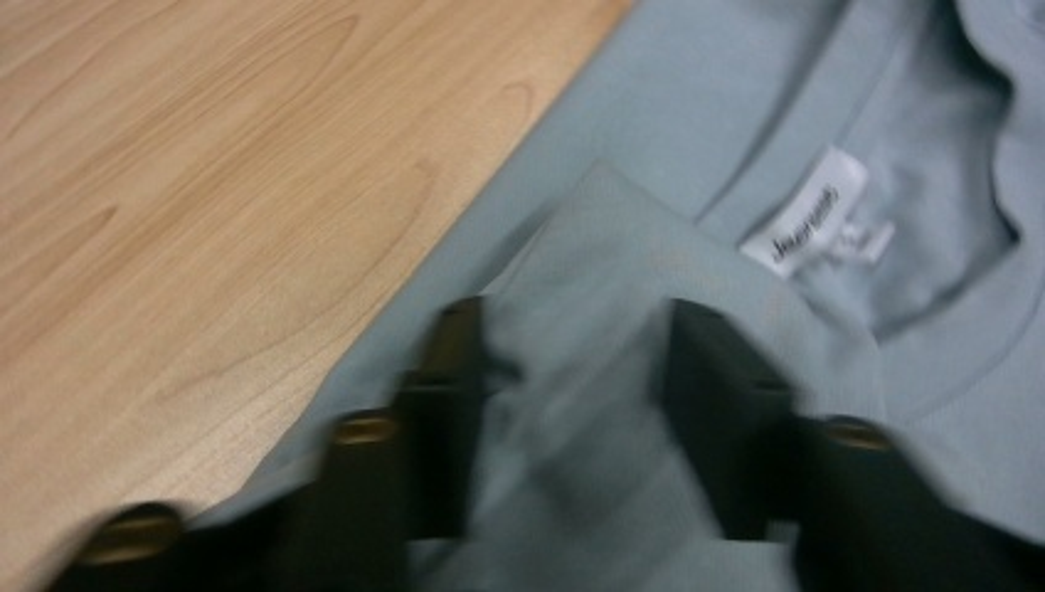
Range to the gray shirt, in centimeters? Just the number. 15.6
